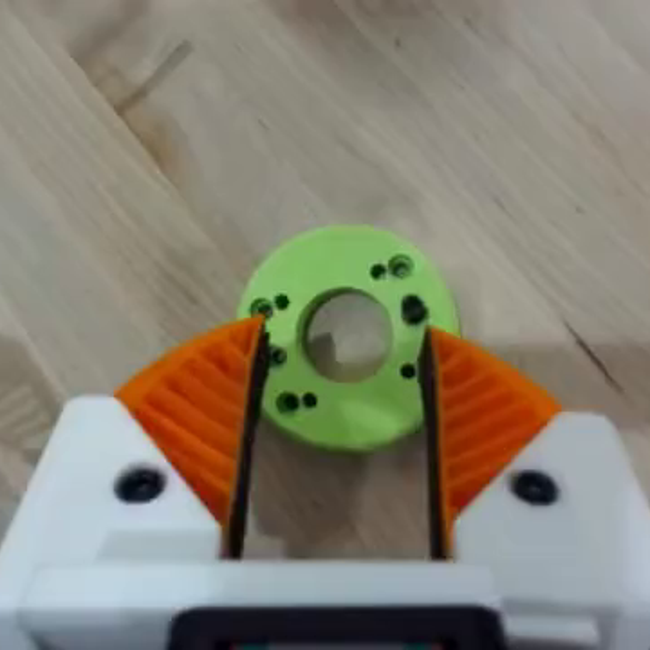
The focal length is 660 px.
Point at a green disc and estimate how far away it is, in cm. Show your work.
Position in the image: (354, 416)
Edge pixels: (325, 229), (382, 445)
Size in pixels = sqrt((382 - 325)**2 + (445 - 229)**2) = 223 px
Actual size ~ 8.8 cm
Depth = focal length * actual size / size in pixels = 660 * 8.8 / 223 = 26.0 cm
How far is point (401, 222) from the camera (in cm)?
28.3
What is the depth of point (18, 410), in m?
0.291
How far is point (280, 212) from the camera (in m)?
0.290
